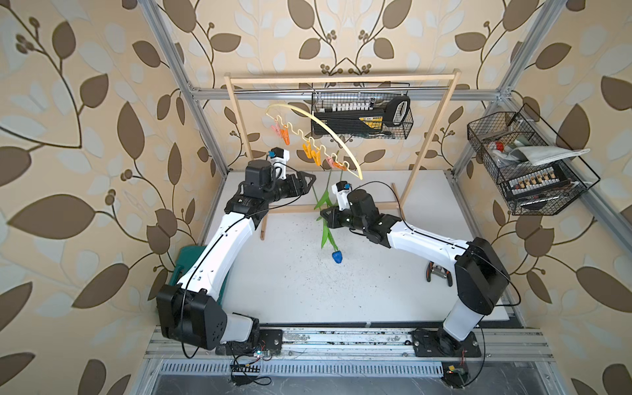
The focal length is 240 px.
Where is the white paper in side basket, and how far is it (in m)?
(536, 155), 0.652 m
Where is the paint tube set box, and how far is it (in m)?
(552, 177), 0.661 m
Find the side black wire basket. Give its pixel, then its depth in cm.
(535, 172), 69.9 cm
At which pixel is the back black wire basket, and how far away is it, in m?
(359, 110), 0.853 m
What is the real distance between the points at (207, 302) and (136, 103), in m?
0.641
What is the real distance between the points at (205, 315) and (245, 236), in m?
0.171
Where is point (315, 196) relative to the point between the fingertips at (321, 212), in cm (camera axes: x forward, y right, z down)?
1.5, -2.1, -5.8
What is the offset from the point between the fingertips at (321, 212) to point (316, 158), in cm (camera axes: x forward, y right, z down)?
-1.6, -1.9, -18.8
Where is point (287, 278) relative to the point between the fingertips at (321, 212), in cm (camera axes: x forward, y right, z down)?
4.8, -12.7, 24.4
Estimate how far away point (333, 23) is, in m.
0.772
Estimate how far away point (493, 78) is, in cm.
90.1
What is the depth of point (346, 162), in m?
0.754
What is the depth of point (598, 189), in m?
0.613
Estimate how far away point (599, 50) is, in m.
0.613
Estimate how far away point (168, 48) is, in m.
0.803
